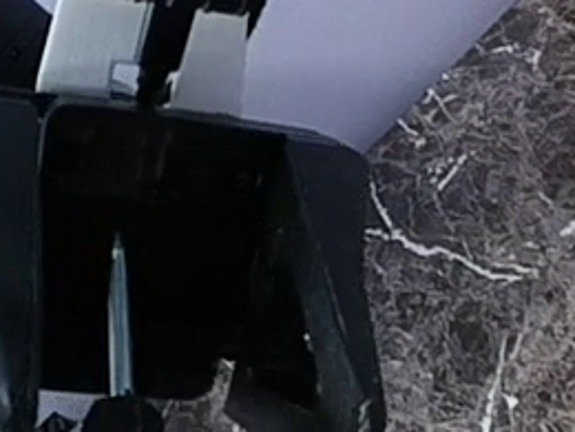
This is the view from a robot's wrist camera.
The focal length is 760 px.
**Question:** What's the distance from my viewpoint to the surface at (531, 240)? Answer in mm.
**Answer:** Somewhere near 499 mm.

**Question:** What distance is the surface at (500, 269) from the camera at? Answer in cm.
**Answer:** Roughly 49.9 cm.

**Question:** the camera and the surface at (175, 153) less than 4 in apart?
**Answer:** No

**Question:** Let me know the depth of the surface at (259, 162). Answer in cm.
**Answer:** Close to 16.8 cm.

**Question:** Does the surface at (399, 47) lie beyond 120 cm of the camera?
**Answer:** No

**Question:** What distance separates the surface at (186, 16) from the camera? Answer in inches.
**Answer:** That's 6.4 in.

